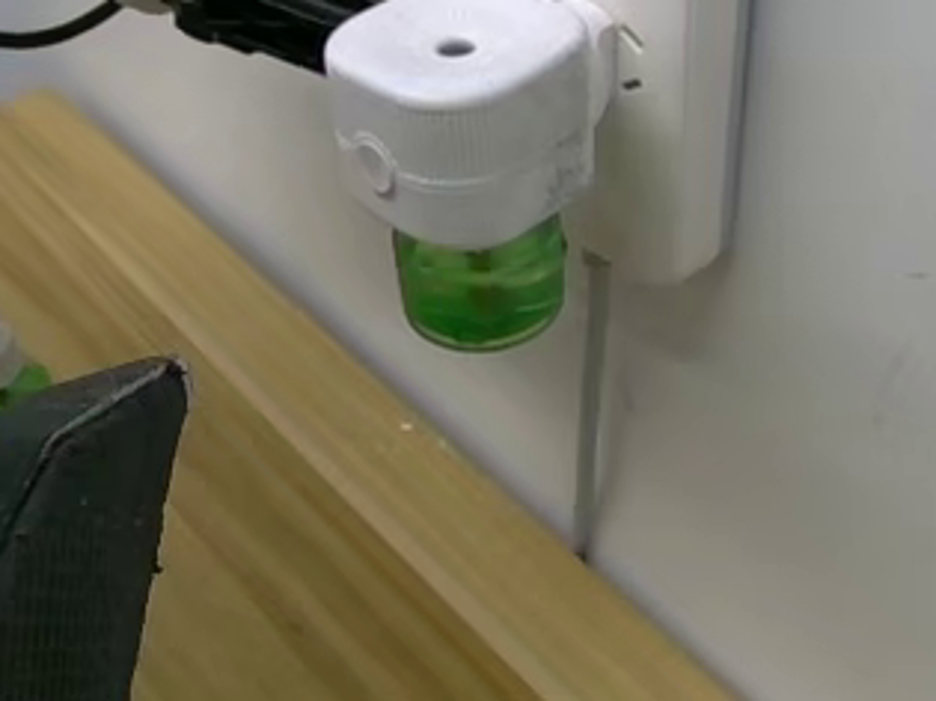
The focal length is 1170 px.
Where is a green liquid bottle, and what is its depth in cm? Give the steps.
Location: (473, 298)
Edges: (402, 296), (562, 280)
Apparent span = √((562 - 402)² + (296 - 280)²) = 161 px
Actual span ≈ 4.3 cm
Distance = focal length × actual span / apparent span = 1170 × 4.3 / 161 = 31.2 cm
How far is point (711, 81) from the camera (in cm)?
28.4
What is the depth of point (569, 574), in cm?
46.1
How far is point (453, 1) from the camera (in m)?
0.282
